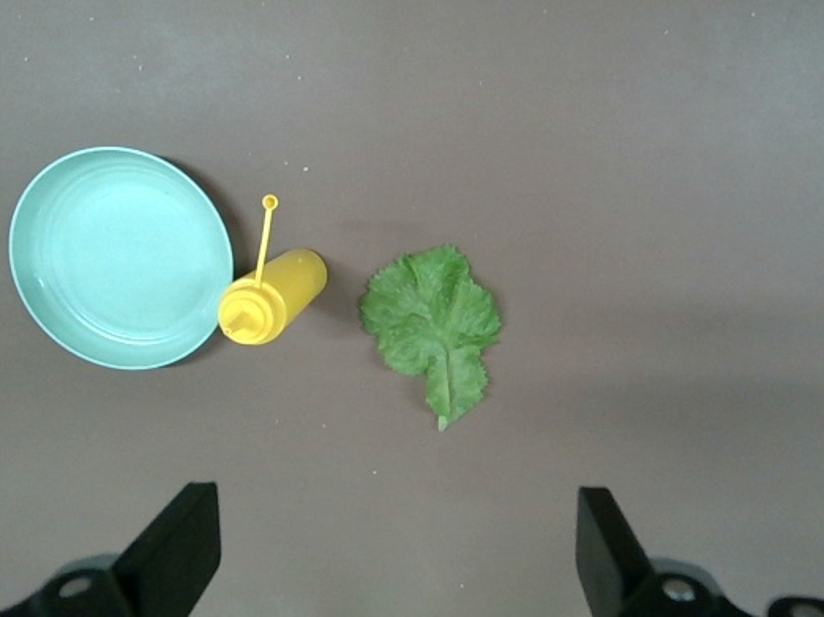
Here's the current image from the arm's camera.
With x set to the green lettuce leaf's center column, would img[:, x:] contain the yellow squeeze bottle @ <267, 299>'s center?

No.

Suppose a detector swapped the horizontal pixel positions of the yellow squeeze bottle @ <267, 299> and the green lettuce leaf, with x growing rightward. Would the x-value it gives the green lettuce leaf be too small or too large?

Too small.

